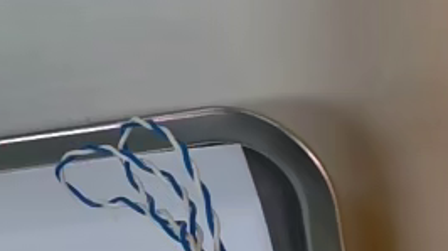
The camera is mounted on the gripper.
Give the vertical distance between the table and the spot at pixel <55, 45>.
0.0 centimetres.
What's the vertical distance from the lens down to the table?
23.5 centimetres.
